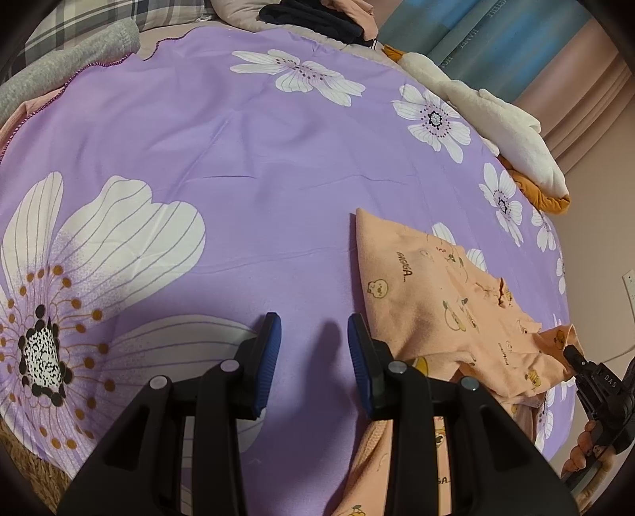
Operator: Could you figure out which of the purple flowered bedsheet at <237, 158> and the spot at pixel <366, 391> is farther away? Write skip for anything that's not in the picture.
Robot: The purple flowered bedsheet at <237, 158>.
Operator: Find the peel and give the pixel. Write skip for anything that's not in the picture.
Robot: skip
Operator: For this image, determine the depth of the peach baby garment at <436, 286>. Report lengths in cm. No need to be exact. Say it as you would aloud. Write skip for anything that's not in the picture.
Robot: Fifteen centimetres.
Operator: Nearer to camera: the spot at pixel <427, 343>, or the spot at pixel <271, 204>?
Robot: The spot at pixel <427, 343>.
